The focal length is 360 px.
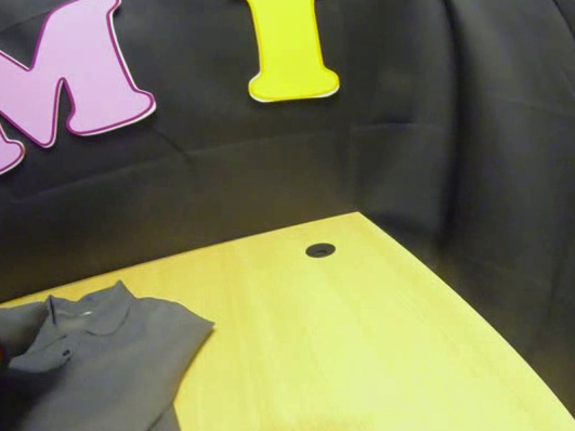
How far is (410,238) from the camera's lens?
75.8 centimetres

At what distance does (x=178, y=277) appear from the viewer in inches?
24.04

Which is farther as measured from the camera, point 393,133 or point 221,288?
point 393,133

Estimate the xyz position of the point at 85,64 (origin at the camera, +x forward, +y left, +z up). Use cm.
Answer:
(44.5, 29.8, 30.1)

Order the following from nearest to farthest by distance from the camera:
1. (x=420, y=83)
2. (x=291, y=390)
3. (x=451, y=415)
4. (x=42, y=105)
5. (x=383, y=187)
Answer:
1. (x=451, y=415)
2. (x=291, y=390)
3. (x=42, y=105)
4. (x=420, y=83)
5. (x=383, y=187)

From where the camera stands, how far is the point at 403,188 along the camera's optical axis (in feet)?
2.36

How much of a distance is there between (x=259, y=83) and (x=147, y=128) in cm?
20.3

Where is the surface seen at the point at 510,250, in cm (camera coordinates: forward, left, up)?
(56.8, -43.2, -4.5)

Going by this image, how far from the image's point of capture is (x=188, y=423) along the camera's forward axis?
28.6 centimetres

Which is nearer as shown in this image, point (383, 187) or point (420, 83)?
point (420, 83)

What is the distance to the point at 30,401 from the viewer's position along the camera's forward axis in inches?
12.20

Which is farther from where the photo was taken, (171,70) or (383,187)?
(383,187)

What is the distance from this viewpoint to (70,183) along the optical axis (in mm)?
537

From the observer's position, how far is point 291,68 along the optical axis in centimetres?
55.2

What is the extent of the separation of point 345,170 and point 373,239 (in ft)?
0.55

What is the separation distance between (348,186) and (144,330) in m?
0.51

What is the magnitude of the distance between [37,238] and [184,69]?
46.4cm

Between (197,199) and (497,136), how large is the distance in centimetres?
59.0

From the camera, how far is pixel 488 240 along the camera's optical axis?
0.61m

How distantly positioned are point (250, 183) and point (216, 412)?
466 millimetres

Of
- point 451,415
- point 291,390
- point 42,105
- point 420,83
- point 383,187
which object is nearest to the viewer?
point 451,415

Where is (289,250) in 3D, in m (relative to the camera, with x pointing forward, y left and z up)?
(0.651, -0.004, -0.074)

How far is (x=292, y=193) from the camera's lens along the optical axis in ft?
2.28
